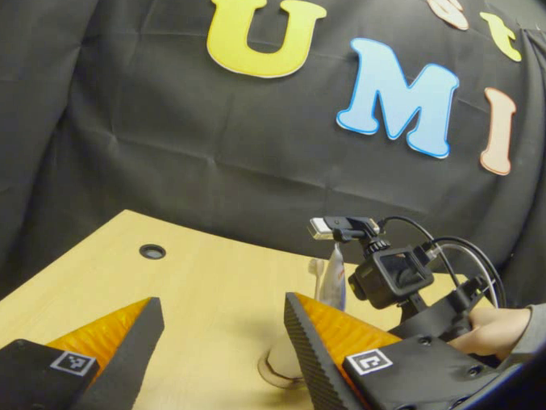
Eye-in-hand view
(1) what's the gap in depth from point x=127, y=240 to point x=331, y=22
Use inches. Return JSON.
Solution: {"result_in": 4.1}
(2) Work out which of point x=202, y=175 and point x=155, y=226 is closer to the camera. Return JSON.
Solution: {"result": "point x=155, y=226"}
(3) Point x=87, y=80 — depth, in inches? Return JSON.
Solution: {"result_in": 25.7}
